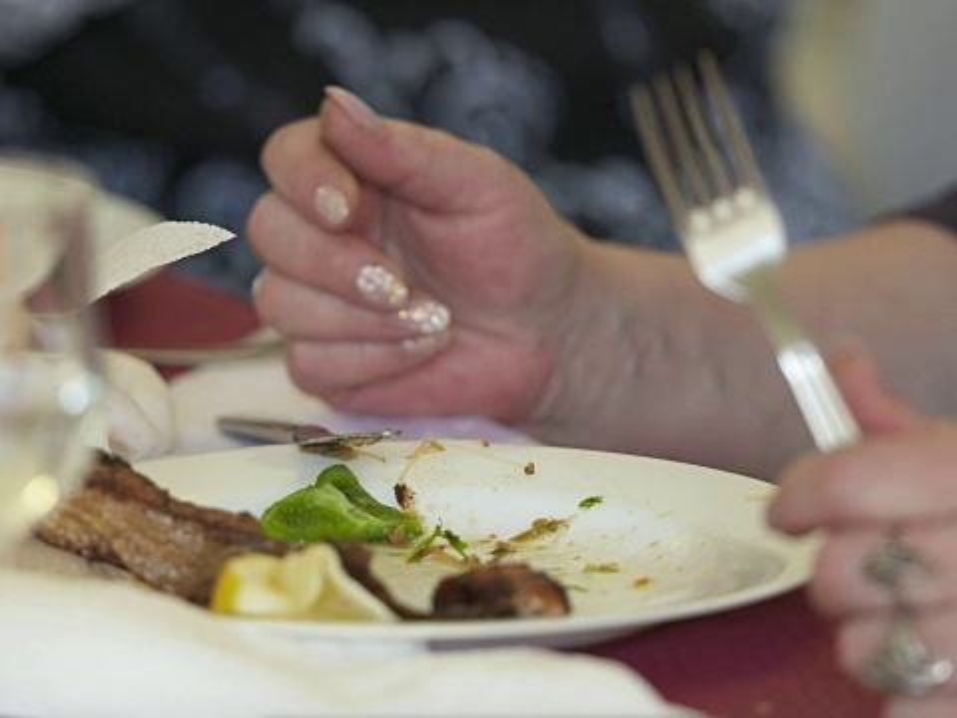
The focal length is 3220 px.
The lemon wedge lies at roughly 96.8 cm from the camera.
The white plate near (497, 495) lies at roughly 114.3 cm from the camera.
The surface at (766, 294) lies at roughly 101.8 cm from the camera.
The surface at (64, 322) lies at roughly 85.2 cm from the camera.
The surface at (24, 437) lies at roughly 83.5 cm from the camera.
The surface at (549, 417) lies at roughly 146.6 cm from the camera.
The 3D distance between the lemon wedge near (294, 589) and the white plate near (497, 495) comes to 19.0 cm.
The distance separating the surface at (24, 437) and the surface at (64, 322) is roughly 3.6 cm.
